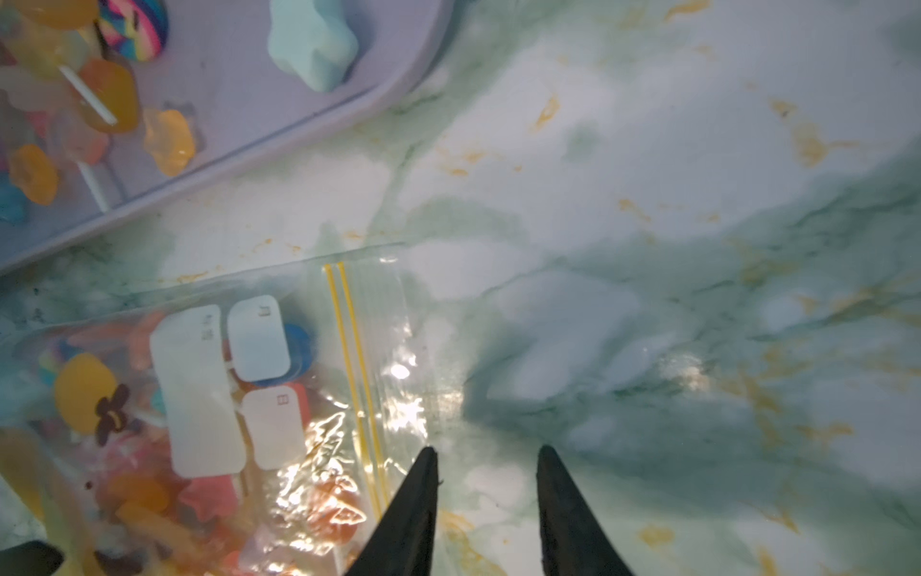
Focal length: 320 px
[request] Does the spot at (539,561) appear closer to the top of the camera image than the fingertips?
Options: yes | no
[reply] no
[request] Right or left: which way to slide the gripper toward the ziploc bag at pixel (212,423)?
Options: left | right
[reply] left
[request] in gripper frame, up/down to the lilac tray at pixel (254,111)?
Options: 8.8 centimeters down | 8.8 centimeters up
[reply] 8.8 centimeters up
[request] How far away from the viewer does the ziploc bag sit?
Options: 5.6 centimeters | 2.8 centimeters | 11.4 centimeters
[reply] 11.4 centimeters
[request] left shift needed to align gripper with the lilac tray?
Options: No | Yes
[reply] Yes
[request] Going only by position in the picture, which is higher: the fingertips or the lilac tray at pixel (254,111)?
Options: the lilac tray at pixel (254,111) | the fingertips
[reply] the lilac tray at pixel (254,111)
